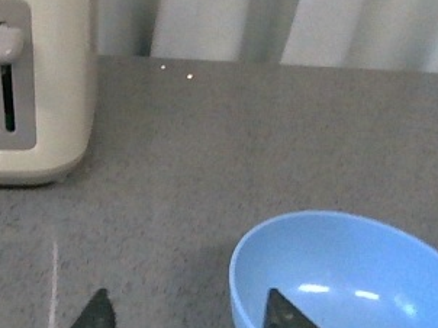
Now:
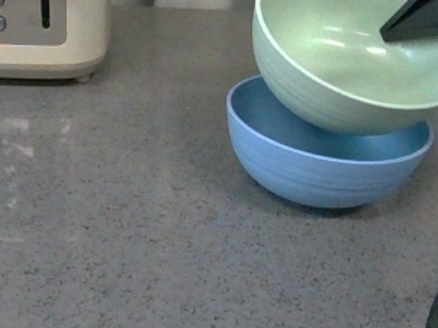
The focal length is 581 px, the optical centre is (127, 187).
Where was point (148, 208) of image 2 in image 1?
out of view
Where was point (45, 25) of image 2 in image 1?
[10, 128]
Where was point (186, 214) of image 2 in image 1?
out of view
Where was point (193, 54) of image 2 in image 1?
[192, 132]
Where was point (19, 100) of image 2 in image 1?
out of view
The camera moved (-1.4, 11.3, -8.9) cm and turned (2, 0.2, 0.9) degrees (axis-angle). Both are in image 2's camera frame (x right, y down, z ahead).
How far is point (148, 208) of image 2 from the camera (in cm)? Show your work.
Same point in image 1: out of view, so can't triangulate
Depth by eye ~ 38.3 cm
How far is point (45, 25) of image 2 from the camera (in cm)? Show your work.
Same point in image 1: (10, 128)
Lens distortion: small
Without the rotation = (10, 128) rotated by (-2, -0.2, -0.9) degrees = (7, 150)
Disparity in y = 150 - 25 = 125 px
Pixels from centre = 150 - 187 = -37 px
Depth = (focal length * move down - pixels from centre * move ahead) / disparity = (581 * 11.3 - (-37) * (-8.9)) / 125 = (6565.3 - 329.3) / 125 = 6236 / 125 = 49.9 cm
